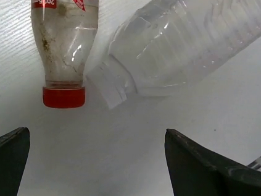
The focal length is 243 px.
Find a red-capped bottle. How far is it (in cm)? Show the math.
Pixel: (66, 24)
Edges: (33, 32), (96, 32)
Apparent size = 96 - 33 = 63 px
Actual size ≈ 5.6 cm
Distance = focal length * actual size / apparent size = 243 * 5.6 / 63 = 21.6 cm
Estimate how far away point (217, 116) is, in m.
0.292
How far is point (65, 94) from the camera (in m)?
0.215
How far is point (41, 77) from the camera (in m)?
0.246
